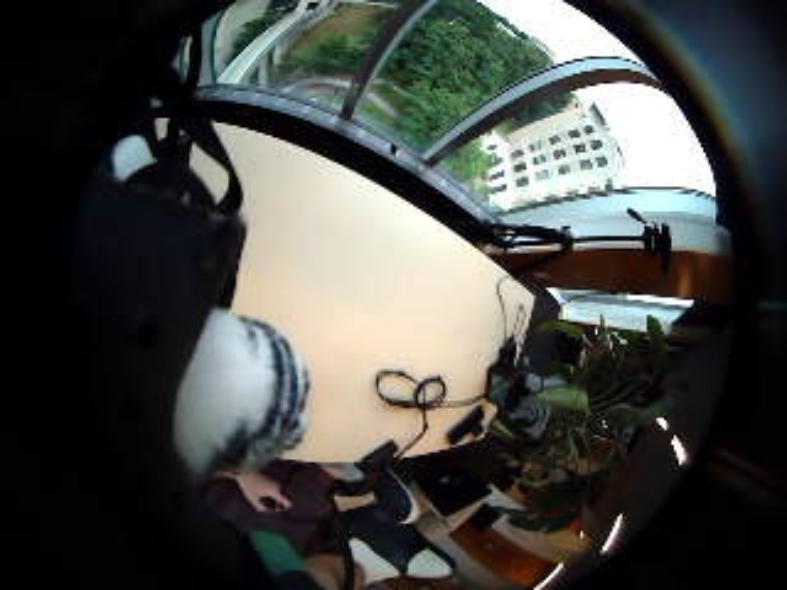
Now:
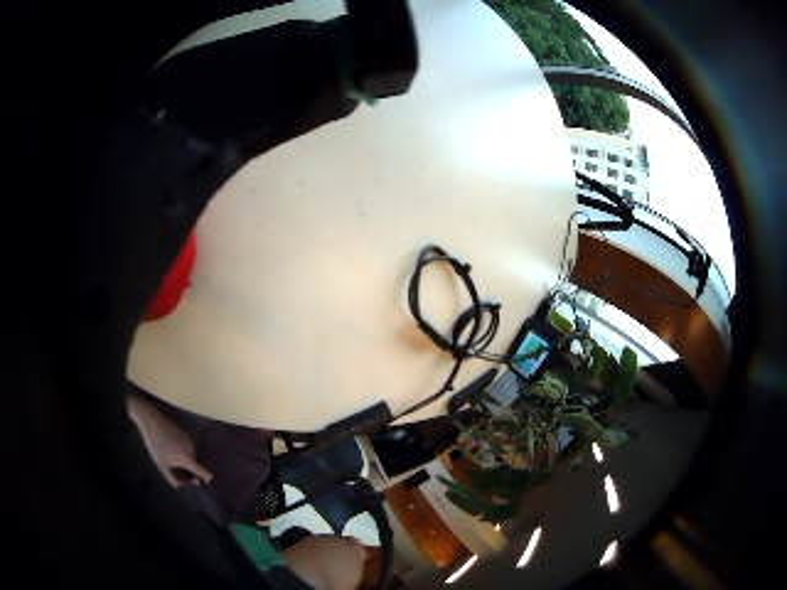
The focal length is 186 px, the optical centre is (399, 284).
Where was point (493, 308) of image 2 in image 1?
[437, 379]
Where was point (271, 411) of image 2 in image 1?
[328, 447]
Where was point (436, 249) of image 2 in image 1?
[386, 368]
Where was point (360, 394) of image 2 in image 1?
[371, 434]
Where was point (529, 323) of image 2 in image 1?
[488, 372]
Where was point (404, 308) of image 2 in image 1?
[380, 393]
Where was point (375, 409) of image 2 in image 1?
[382, 441]
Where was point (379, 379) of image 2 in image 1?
[379, 425]
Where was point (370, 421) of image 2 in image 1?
[381, 448]
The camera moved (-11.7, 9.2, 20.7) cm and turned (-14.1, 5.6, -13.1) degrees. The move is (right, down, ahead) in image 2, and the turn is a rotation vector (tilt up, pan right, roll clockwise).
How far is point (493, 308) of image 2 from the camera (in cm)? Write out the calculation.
Match in image 1: (437, 379)
Lens distortion: too large to triangulate
Depth by eye ≈ 23.2 cm
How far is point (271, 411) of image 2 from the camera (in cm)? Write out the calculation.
Match in image 1: (328, 447)
Lens distortion: too large to triangulate
Depth by eye ≈ 14.4 cm
